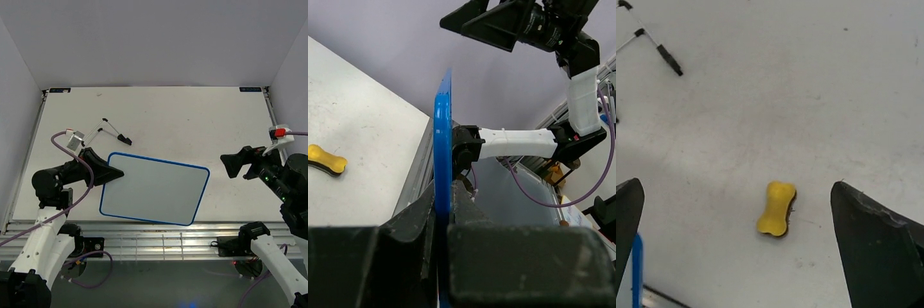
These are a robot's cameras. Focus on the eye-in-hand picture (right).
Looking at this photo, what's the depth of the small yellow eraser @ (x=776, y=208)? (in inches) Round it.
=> 18
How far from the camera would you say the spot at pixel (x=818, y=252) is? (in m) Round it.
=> 0.43
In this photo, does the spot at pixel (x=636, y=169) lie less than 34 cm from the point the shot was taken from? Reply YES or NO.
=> NO.
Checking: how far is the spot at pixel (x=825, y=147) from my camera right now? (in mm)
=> 489
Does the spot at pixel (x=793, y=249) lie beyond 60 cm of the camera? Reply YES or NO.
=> NO.
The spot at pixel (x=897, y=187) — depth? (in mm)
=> 443
